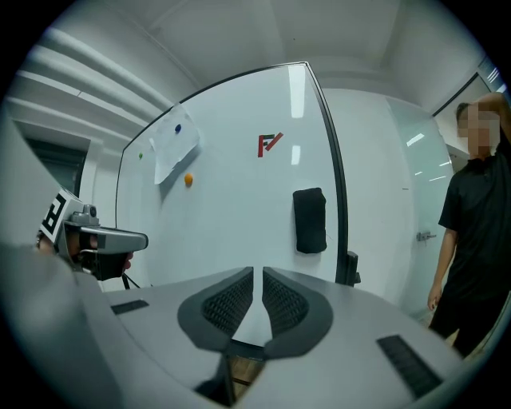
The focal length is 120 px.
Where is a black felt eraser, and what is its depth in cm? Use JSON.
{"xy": [309, 202], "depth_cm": 21.3}
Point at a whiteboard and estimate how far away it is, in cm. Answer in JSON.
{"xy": [233, 219], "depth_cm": 27.0}
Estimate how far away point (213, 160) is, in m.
0.29
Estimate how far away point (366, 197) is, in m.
0.78
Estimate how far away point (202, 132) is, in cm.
31.7
